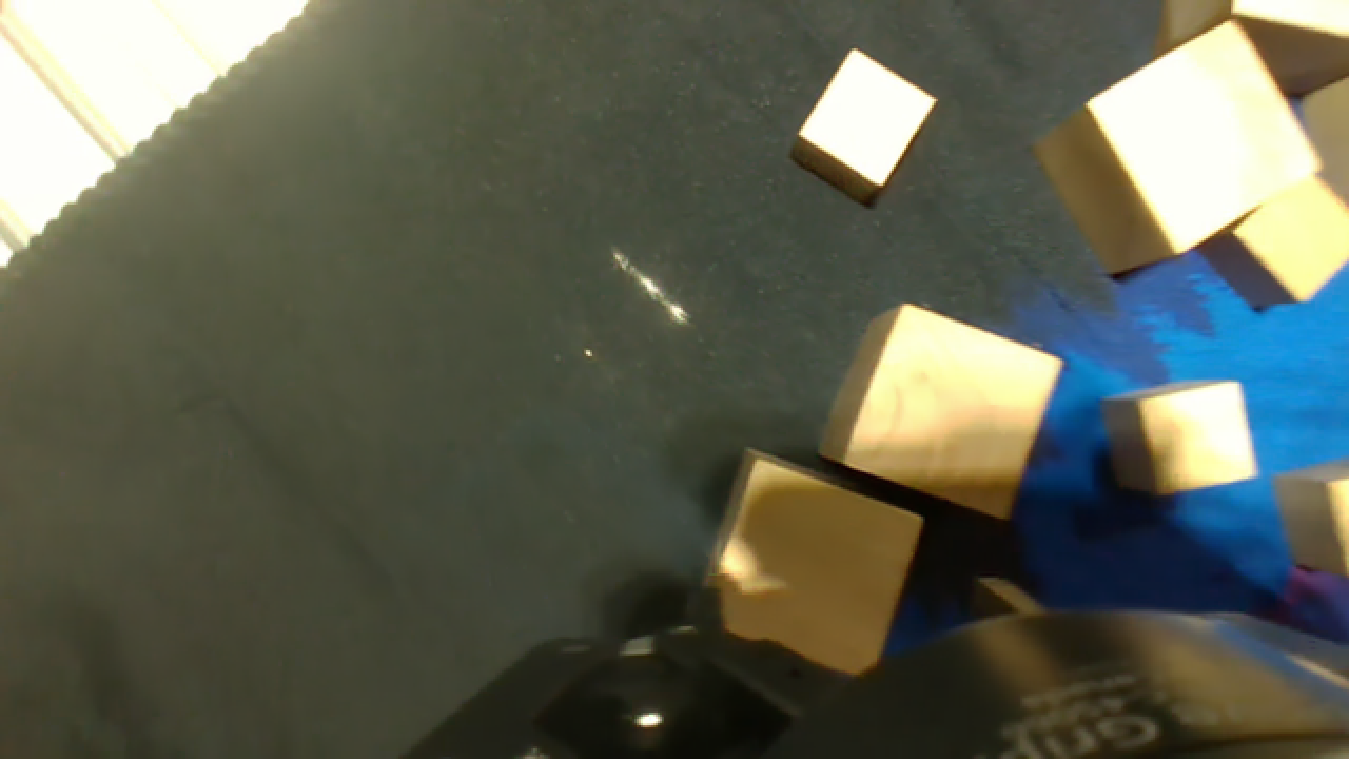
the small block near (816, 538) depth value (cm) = 27
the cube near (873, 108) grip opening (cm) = 3
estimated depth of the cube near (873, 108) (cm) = 29
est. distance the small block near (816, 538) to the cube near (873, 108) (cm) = 13
